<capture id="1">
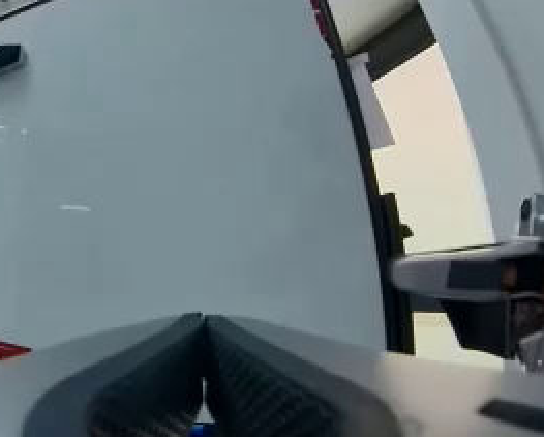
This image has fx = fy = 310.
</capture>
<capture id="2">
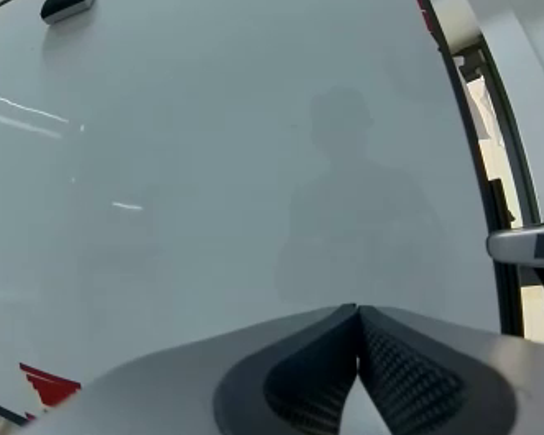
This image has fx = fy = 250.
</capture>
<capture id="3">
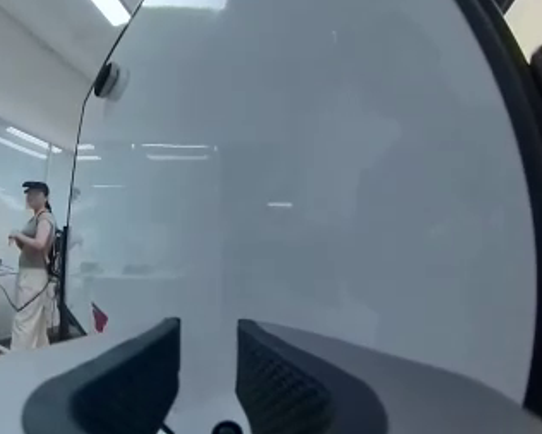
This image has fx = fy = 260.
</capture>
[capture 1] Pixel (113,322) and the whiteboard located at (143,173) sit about 0.248 m from each other.
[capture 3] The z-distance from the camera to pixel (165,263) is 0.304 m.
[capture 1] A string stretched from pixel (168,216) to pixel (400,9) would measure 1.007 m.
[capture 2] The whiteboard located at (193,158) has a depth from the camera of 0.304 m.
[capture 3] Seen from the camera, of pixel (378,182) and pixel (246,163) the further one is pixel (246,163).
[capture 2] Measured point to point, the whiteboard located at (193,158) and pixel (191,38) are 0.192 m apart.
